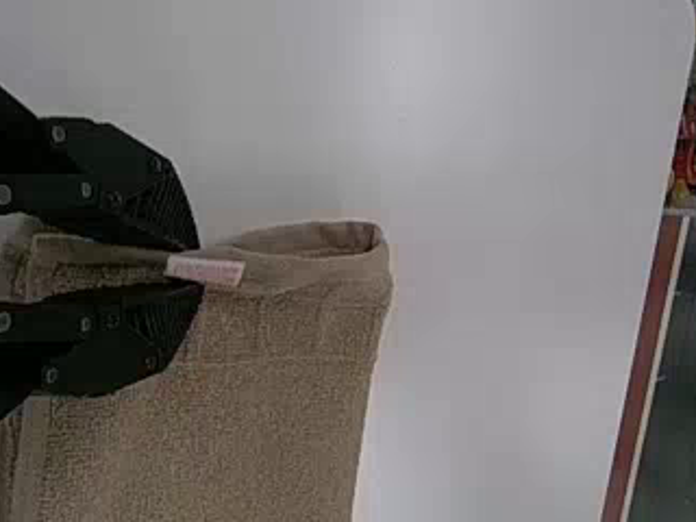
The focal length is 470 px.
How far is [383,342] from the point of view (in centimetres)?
28.3

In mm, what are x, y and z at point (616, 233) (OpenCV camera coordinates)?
(243, -25, 420)

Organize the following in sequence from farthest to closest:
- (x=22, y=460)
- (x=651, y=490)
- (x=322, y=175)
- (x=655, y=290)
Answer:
(x=651, y=490) > (x=655, y=290) > (x=322, y=175) > (x=22, y=460)

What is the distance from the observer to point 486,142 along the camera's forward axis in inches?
11.97

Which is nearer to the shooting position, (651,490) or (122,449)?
(122,449)

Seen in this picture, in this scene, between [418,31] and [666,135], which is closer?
[418,31]

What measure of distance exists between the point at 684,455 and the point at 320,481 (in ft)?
13.56

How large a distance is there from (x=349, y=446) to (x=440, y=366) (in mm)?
84

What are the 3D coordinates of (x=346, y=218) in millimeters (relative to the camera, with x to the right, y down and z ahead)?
(0, -23, 252)

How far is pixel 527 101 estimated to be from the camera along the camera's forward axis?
1.050 ft

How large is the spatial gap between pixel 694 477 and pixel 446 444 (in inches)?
174.66

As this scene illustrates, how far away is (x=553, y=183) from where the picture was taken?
355mm

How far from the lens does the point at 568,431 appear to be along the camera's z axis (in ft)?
1.42

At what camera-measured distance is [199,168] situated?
0.666 ft

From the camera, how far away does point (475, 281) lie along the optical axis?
0.32m

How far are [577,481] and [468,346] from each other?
24.6 cm

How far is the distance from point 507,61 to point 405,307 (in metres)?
0.17

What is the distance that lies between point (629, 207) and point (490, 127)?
210mm

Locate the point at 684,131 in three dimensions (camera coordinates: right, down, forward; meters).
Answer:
(0.942, -0.363, 1.291)

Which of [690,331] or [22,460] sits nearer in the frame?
[22,460]

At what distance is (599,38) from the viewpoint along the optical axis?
354mm

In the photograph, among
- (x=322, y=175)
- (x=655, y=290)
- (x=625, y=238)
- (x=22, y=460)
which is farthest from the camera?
(x=655, y=290)

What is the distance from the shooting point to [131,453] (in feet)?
0.65
